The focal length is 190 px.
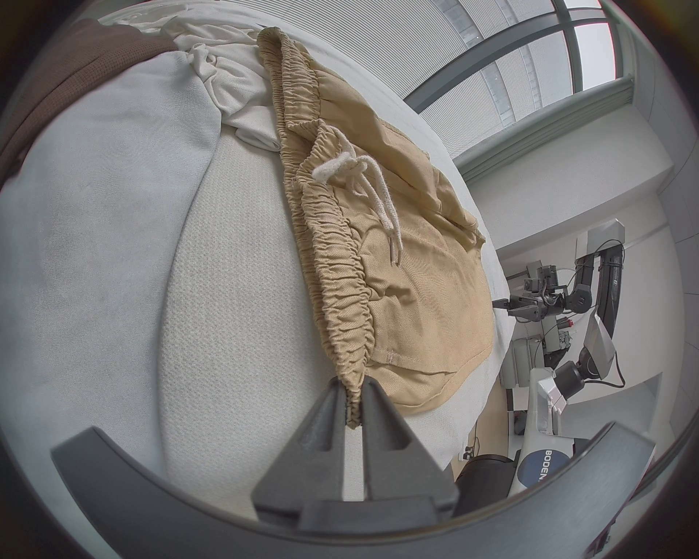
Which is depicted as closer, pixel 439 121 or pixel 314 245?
pixel 314 245

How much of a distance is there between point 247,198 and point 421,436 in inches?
8.85

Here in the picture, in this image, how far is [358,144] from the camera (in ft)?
0.480

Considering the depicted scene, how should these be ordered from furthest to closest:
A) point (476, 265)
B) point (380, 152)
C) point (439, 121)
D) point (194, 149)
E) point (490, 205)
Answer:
point (490, 205) > point (439, 121) > point (476, 265) > point (380, 152) > point (194, 149)

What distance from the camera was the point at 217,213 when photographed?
0.086 m

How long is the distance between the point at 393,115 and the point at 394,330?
559 millimetres

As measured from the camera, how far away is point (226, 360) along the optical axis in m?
0.070

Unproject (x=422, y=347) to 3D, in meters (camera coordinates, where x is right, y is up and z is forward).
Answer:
(0.057, -0.053, 0.139)

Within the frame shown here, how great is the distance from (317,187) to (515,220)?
215.3cm

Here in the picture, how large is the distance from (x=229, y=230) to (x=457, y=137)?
1906 mm

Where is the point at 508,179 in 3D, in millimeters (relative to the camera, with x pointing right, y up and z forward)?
(1584, 1004, 1381)

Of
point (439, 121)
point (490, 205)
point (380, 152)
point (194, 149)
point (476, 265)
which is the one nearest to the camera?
point (194, 149)

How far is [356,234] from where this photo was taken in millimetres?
116

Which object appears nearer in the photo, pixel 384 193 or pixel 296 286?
pixel 296 286

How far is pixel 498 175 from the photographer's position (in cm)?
144.6

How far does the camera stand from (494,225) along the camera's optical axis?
157.0 centimetres

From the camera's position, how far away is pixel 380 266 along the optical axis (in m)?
0.121

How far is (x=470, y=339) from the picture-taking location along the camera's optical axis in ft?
0.745

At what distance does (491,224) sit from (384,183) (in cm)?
209.4

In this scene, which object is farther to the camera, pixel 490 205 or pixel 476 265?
pixel 490 205

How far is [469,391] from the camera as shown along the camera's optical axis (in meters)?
0.203

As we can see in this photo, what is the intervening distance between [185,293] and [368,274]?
0.092 m

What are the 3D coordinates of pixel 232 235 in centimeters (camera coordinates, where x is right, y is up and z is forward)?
(-6.2, 2.4, 8.9)
